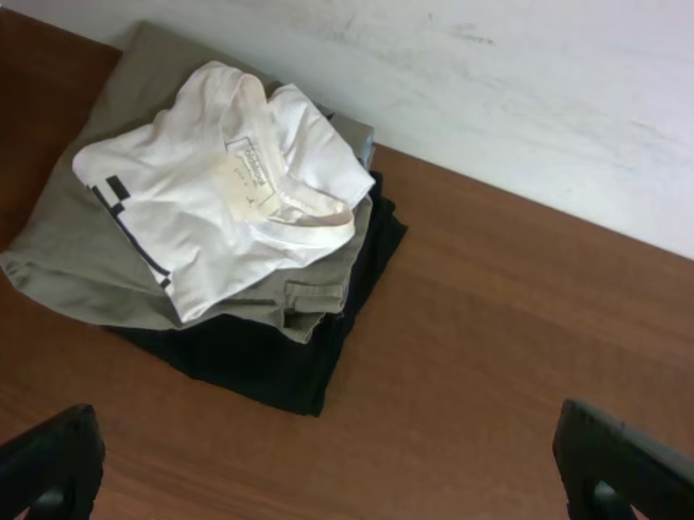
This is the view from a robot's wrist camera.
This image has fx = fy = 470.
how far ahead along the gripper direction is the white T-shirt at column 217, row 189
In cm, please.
31.9 centimeters
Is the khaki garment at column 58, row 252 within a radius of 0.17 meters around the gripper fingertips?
No
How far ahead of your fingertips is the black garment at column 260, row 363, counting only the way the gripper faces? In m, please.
0.252 meters
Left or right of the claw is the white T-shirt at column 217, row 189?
Left
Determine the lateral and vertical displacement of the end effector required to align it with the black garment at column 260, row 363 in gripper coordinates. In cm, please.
6.1 centimeters to the left, 18.3 centimeters down
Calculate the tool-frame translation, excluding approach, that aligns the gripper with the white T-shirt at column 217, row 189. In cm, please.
9.9 centimeters to the left, 5.0 centimeters down
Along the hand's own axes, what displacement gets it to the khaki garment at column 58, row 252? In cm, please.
22.2 centimeters to the left, 8.7 centimeters down, 27.1 centimeters forward
